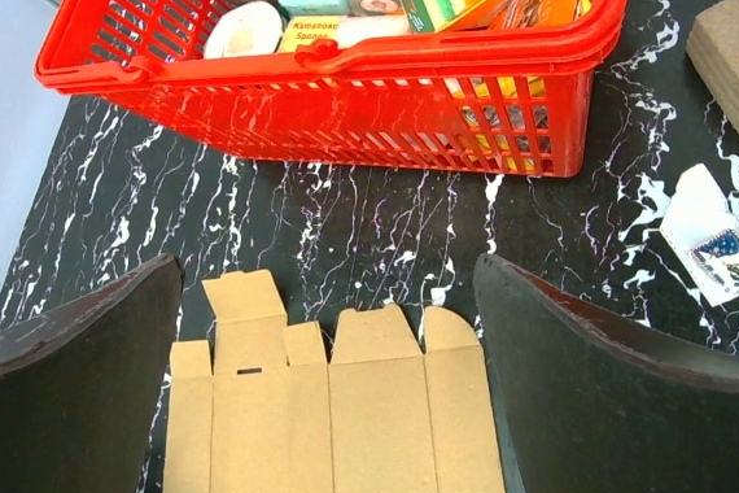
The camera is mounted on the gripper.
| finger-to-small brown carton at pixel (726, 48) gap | 14.8 in |
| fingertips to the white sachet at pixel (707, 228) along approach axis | 5.5 in |
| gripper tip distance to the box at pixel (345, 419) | 13.6 in |
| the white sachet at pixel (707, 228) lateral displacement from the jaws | right: 10.7 in |
